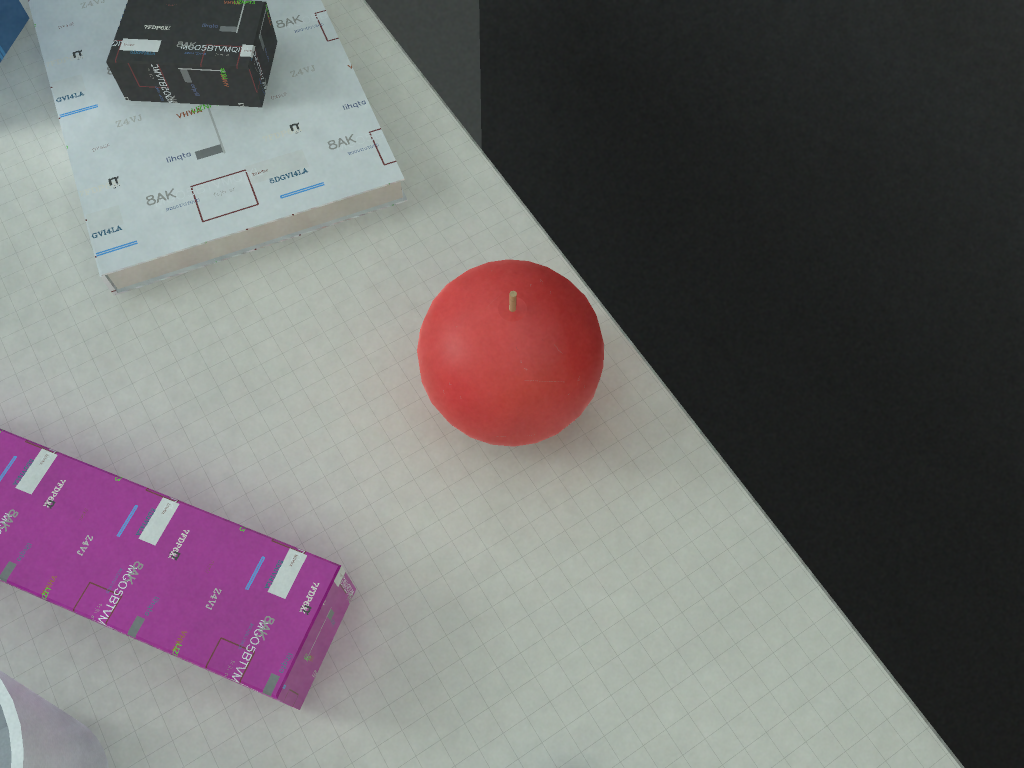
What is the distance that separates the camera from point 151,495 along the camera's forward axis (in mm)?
307

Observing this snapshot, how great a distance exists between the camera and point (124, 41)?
0.40 meters

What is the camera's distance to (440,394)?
0.32m

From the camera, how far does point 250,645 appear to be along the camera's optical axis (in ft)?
0.94

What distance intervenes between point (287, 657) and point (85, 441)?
0.465 ft

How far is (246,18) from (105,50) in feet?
0.27

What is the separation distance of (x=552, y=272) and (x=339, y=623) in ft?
0.51

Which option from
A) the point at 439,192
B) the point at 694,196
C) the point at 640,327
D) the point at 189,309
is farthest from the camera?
the point at 640,327

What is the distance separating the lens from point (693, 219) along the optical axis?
735 mm

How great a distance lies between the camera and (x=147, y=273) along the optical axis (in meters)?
0.39

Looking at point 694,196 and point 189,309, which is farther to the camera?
point 694,196

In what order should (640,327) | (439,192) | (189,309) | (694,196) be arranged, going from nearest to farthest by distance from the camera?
(189,309), (439,192), (694,196), (640,327)

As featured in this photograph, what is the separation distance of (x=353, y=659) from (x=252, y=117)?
25.6 cm

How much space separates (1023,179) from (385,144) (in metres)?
0.32

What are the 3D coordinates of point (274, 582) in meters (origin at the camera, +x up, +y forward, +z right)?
(-0.068, 0.294, -0.081)

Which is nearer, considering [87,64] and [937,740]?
[937,740]

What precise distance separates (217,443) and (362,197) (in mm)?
131

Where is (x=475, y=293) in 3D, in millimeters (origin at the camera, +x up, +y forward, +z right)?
(33, 315, -13)

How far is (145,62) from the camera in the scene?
1.289 ft

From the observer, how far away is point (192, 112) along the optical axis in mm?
413

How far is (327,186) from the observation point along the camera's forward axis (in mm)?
396

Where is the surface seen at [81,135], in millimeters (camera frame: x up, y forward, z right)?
(117, 406, -202)
